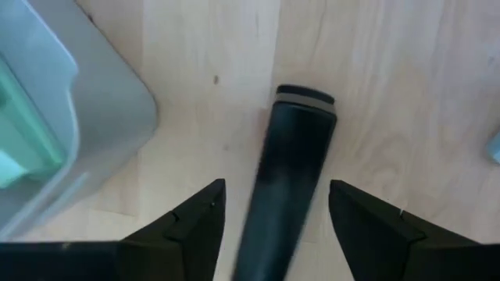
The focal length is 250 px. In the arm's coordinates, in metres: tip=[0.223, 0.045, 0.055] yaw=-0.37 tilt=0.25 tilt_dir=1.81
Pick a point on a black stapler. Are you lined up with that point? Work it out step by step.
Black stapler: pixel (287, 176)
Where the gripper would land: (279, 167)
Error right in the image ≈ 0.005 m
Error up in the image ≈ -0.005 m
Image right, in the arm's axes = (cos(yaw), sin(yaw)) = (cos(-0.37), sin(-0.37)) = (0.932, -0.362)
Image up, in the arm's axes = (-sin(yaw), cos(yaw)) = (0.362, 0.932)
Move = error right * image right + error up * image up = 0.005 * (0.932, -0.362) + (-0.005) * (0.362, 0.932) = (0.003, -0.006) m
New position = tip + move = (0.223, 0.045) + (0.003, -0.006) = (0.226, 0.039) m
Distance to move = sqrt(0.003^2 + (-0.006)^2) = 0.007 m
Lined up (within 0.02 m)? 0.007 < 0.02, so yes
